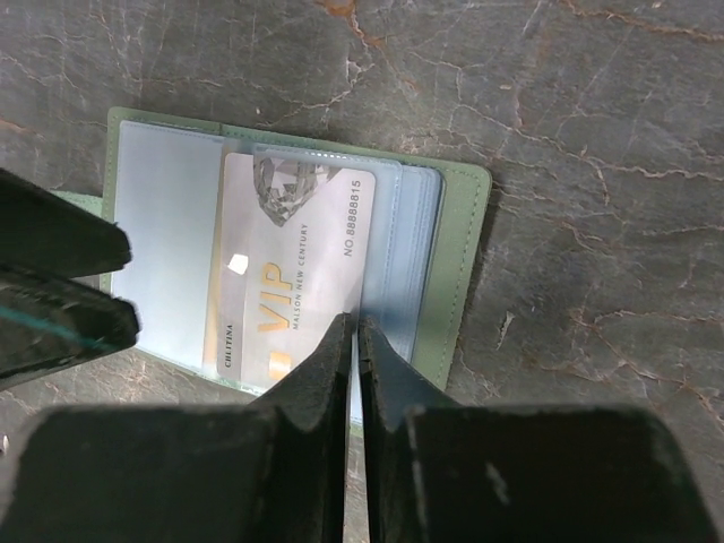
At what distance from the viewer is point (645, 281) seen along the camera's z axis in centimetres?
12.7

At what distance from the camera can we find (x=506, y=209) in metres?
0.138

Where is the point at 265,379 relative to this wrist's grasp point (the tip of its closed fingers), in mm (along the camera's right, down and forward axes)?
(-34, 23, 20)

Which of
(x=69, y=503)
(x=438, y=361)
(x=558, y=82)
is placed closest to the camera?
(x=69, y=503)

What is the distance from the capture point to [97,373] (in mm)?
219

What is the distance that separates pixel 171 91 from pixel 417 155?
10.5 cm

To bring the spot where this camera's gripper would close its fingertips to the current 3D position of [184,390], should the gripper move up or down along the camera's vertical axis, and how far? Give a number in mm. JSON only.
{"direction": "down", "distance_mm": 35}

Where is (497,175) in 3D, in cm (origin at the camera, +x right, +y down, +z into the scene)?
(4.2, -3.0, 13.7)

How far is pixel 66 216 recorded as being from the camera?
127mm

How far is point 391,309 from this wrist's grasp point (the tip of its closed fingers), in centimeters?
1.4

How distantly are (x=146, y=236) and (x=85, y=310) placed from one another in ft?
0.291

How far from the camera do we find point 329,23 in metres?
0.148

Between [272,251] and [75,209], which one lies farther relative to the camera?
[272,251]

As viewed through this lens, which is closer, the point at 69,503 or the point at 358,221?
the point at 69,503

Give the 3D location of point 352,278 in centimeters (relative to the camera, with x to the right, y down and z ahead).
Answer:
(-0.3, 0.2, 14.9)

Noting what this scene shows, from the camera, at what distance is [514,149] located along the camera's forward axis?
0.134 m

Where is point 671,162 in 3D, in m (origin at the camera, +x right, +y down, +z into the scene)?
(0.085, -0.030, 0.120)

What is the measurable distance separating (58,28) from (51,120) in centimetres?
3.9

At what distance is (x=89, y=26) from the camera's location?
18.5 centimetres

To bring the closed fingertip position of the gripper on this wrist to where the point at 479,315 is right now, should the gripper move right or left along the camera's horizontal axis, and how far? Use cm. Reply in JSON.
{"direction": "right", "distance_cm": 4.1}

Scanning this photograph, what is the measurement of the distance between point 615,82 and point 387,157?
0.069m

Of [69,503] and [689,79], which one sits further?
[689,79]

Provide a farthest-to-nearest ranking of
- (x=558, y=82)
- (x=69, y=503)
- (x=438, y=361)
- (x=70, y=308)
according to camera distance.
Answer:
(x=438, y=361) > (x=558, y=82) > (x=70, y=308) > (x=69, y=503)

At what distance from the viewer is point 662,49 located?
0.117 m

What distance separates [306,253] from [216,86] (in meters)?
0.075

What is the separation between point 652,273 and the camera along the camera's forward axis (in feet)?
0.414
